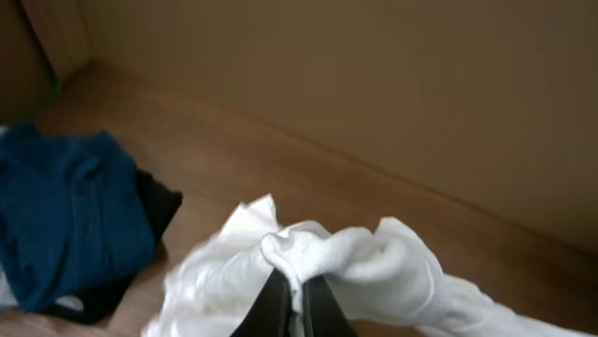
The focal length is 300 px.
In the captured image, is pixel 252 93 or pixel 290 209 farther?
pixel 252 93

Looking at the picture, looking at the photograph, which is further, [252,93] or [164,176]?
[252,93]

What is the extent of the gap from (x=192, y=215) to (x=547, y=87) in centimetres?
67.6

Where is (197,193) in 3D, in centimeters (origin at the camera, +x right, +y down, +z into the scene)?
(-20.9, 4.8, 62.0)

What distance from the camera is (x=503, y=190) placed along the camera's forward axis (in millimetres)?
743

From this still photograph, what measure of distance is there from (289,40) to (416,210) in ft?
1.628

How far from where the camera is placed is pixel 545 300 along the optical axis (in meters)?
0.711

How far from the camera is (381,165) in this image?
78.6 cm

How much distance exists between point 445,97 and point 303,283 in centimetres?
59.7

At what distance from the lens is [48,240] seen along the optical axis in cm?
43.2

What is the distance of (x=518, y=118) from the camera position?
0.573 m

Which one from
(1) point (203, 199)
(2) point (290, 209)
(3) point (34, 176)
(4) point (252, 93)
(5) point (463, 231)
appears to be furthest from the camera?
(5) point (463, 231)

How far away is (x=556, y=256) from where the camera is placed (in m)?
0.796

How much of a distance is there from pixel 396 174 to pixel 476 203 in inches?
9.25

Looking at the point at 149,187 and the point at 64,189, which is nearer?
the point at 64,189

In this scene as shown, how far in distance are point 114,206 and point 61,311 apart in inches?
6.39

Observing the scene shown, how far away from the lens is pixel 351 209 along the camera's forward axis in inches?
27.61

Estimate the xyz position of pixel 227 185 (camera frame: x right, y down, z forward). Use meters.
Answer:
(-0.154, 0.035, 0.648)

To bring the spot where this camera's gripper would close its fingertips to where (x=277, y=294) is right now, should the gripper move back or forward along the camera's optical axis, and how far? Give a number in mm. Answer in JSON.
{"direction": "back", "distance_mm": 24}

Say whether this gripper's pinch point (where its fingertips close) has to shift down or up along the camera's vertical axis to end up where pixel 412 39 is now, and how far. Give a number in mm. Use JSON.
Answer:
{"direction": "up", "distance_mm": 252}

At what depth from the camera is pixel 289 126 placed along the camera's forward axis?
0.764 meters

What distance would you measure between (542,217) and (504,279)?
215mm

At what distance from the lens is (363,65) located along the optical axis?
57.3cm

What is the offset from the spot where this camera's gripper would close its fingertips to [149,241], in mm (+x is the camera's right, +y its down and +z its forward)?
(-242, 83, 391)

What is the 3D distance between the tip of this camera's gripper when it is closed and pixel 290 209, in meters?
0.566

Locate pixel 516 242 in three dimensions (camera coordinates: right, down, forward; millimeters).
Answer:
(566, 191, 785)

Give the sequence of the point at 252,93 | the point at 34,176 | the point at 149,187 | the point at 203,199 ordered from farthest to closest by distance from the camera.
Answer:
the point at 252,93
the point at 203,199
the point at 149,187
the point at 34,176
